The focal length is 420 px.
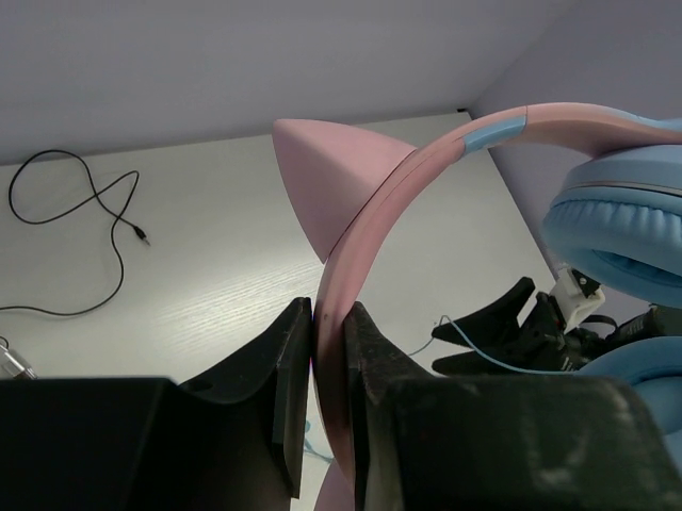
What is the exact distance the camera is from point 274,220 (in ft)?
2.07

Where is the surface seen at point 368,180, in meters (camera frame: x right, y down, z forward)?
(0.008, -0.027, 0.137)

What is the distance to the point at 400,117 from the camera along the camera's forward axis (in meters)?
0.83

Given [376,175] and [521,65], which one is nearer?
[376,175]

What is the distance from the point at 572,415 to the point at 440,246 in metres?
0.74

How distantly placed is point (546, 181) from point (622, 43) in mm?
256

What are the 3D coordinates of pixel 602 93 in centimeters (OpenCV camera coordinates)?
(43.8, -28.5, 69.9)

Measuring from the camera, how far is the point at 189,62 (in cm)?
48.2

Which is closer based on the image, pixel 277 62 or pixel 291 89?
pixel 277 62

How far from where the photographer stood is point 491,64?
2.570 feet

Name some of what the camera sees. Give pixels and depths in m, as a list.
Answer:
- pink cat-ear headband (426, 159): 0.133 m
- cat ear (330, 181): 0.142 m

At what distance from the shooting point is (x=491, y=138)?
0.13 m

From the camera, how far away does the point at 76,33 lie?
1.293 feet

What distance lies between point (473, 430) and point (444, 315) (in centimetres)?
69.6

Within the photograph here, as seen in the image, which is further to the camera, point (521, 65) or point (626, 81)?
point (521, 65)

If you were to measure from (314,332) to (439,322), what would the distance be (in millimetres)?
598

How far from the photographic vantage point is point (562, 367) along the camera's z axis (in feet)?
1.31

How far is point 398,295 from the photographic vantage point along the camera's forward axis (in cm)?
67.9
